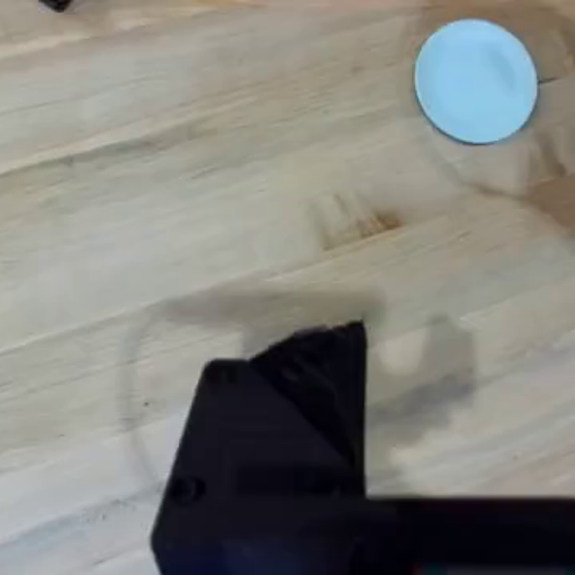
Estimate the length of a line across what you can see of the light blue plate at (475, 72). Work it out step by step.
Actual size ≈ 11.4 cm
Opposite edges: (416, 81), (537, 81)
Apparent size = 537 − 416 = 121 px
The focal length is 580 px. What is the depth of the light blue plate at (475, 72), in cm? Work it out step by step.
Distance from the camera = focal length × actual size / apparent size = 580 × 11.4 / 121 = 54.6 cm
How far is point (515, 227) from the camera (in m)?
0.530
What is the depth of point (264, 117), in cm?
50.3
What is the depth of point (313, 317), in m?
0.497
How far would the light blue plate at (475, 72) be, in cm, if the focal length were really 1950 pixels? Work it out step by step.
Distance from the camera = focal length × actual size / apparent size = 1950 × 11.4 / 121 = 183.7 cm
